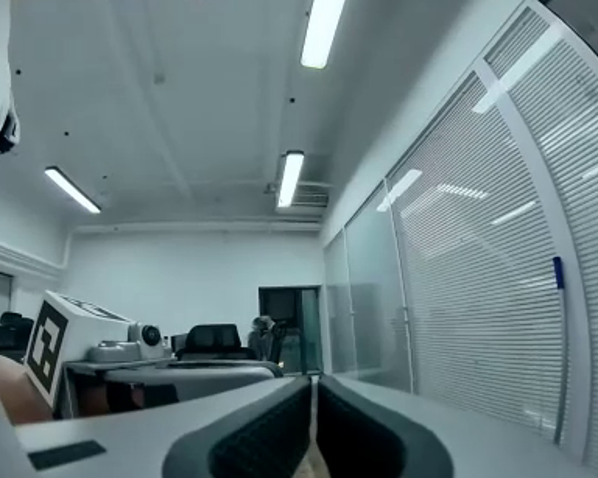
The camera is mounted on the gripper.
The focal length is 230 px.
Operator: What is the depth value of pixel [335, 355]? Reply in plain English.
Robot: Seen from the camera, pixel [335, 355] lies at a depth of 382 cm.
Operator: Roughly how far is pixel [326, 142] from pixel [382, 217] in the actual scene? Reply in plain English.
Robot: Straight-line distance, pixel [326, 142] to pixel [382, 217]: 205 cm.
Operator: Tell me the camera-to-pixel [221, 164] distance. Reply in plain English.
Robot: In camera coordinates, pixel [221, 164] has a depth of 391 cm.
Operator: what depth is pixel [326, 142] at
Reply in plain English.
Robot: Measured from the camera, pixel [326, 142] is 380 cm away.
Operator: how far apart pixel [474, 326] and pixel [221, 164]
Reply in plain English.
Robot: The estimated distance from pixel [221, 164] to pixel [474, 326] is 407 cm.
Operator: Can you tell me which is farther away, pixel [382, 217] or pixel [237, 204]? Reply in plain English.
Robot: Of pixel [382, 217] and pixel [237, 204], the one farther from the camera is pixel [237, 204].
